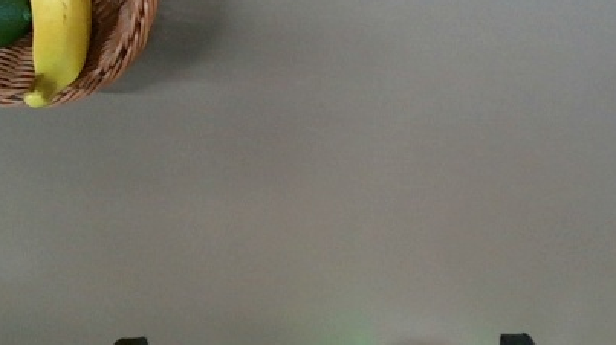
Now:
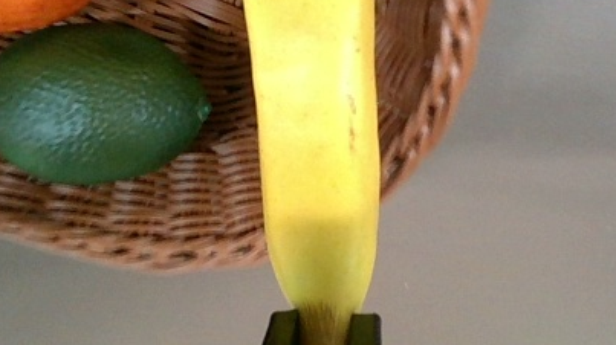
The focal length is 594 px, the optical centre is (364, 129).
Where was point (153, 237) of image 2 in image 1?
[0, 85]
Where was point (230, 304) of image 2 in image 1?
[70, 159]
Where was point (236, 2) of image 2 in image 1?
out of view
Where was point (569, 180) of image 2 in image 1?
[275, 95]
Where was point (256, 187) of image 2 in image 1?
hidden
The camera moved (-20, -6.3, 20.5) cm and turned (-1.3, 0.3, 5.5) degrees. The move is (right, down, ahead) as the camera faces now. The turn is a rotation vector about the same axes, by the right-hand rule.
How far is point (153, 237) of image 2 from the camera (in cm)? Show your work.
Same point in image 1: (0, 85)
Lens distortion: small
Without the rotation = (0, 85) rotated by (1.3, -0.3, -5.5) degrees = (-8, 107)
Parallax in x = -8 - 153 = -161 px
Pixels from centre = -8 - 364 = -372 px
Depth = (focal length · move right - pixels from centre · move ahead) / parallax = (594 · (-20) - (-372) · 20.5) / (-161) = (-11880 - (-7626)) / (-161) = -4254 / (-161) = 26.4 cm
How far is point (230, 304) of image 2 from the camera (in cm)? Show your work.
Same point in image 1: (70, 159)
Lens distortion: small
Without the rotation = (70, 159) rotated by (1.3, -0.3, -5.5) degrees = (70, 174)
Parallax in x = 70 - 230 = -160 px
Pixels from centre = 70 - 364 = -294 px
Depth = (focal length · move right - pixels from centre · move ahead) / parallax = (594 · (-20) - (-294) · 20.5) / (-160) = (-11880 - (-6027)) / (-160) = -5853 / (-160) = 36.6 cm
